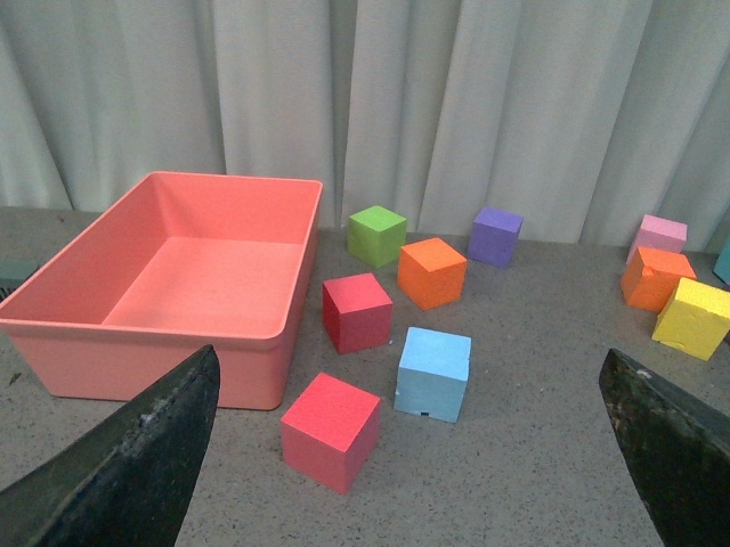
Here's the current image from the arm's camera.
Q1. The red cube at (331, 426): lateral and vertical shift needed to align the TCP in mm? No need to be exact. Answer in JSON. Use signs: + is right and up.
A1. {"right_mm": -35, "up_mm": -206}

Q2. What's the approach distance from the fingertips to the red cube at (331, 426) in mm? No need to be exact. Answer in JSON.
A2. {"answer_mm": 168}

